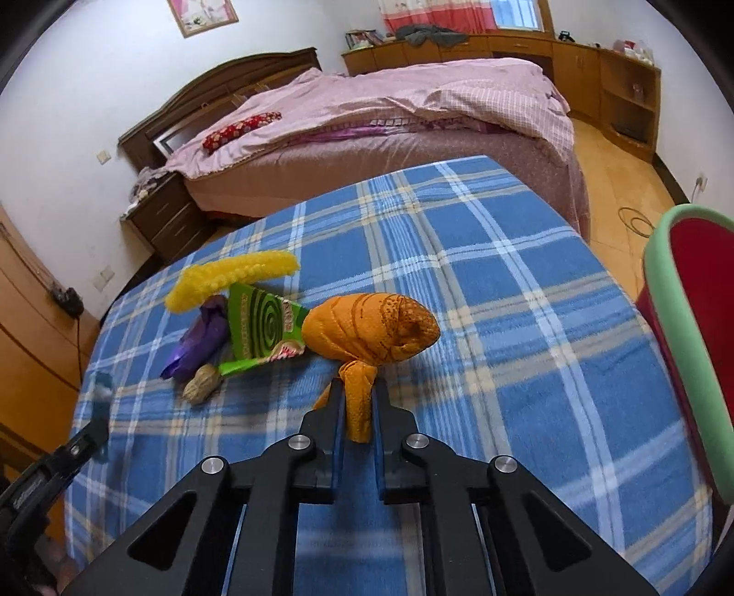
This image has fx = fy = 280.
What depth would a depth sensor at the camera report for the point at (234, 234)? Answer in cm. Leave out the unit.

29.1

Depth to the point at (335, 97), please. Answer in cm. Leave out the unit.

107.3

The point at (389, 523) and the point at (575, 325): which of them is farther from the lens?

point at (575, 325)

